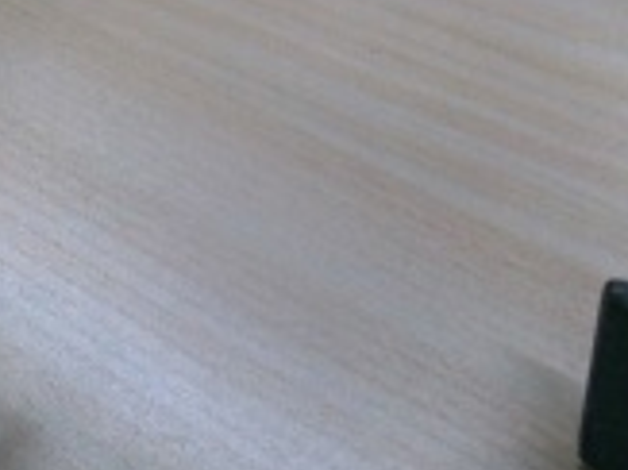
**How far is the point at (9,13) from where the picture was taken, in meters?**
0.139 meters

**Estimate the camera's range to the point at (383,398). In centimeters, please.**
10.9 centimeters

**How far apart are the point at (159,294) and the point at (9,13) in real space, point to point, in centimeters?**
6.1 centimeters

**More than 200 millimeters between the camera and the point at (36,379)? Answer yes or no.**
No

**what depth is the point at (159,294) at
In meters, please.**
0.114 meters

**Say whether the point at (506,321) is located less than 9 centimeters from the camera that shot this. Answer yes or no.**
No

